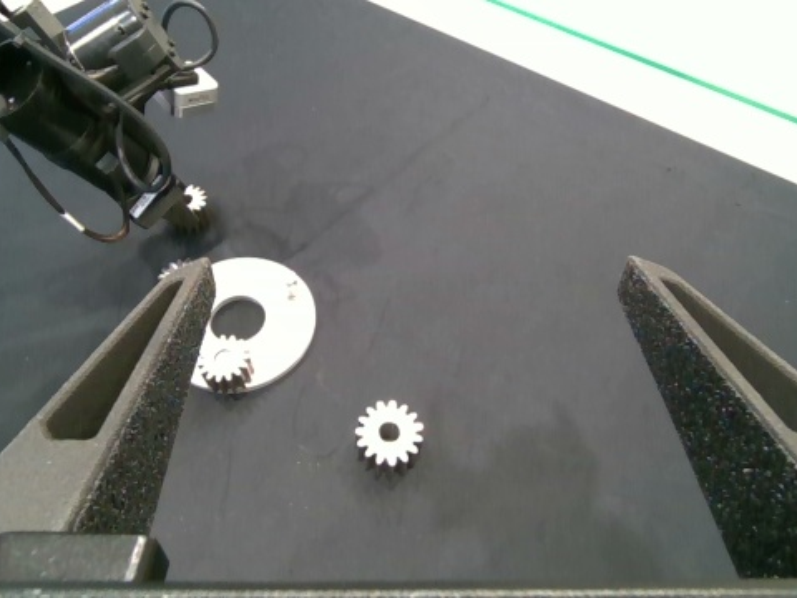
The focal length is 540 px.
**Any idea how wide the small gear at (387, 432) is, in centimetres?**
4.8 cm or so.

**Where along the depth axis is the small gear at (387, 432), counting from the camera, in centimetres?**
41.9 cm, roughly.

